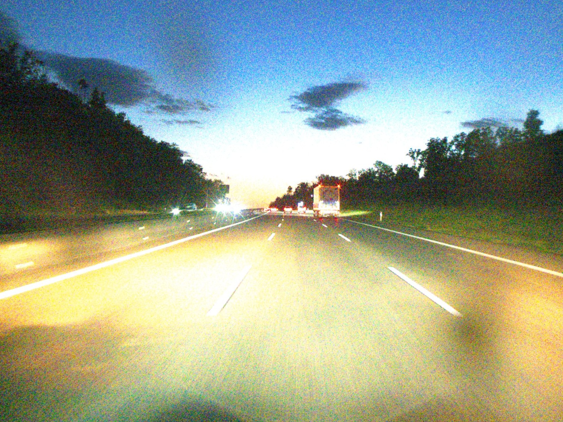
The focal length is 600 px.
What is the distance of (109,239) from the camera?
19.7 meters

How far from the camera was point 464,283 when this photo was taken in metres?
11.1

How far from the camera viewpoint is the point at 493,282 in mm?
11416

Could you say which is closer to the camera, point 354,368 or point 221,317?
point 354,368

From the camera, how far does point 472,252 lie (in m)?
17.9

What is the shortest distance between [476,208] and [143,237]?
3045cm

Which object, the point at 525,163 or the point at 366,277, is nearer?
the point at 366,277

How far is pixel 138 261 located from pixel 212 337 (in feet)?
30.3

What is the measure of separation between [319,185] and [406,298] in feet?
211

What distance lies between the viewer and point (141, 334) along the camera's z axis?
696 centimetres

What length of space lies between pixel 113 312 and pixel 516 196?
37920mm

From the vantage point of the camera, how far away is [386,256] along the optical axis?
16698mm

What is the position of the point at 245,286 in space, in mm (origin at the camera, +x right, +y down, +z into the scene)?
(-636, 1297, 10787)

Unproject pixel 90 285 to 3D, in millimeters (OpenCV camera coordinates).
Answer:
(-3394, 1260, 10913)

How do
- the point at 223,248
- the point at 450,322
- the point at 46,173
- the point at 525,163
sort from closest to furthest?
the point at 450,322, the point at 223,248, the point at 525,163, the point at 46,173

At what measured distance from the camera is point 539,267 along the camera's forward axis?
13816 mm

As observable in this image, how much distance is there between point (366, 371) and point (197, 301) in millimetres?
4312

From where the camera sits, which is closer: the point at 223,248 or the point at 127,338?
the point at 127,338

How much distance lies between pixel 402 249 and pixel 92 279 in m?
10.4

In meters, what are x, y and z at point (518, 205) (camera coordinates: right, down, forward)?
(15.70, -0.33, 38.84)

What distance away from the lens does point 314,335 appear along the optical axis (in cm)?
677

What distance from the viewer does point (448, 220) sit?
45411 mm

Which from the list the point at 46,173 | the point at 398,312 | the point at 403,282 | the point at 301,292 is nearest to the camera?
the point at 398,312
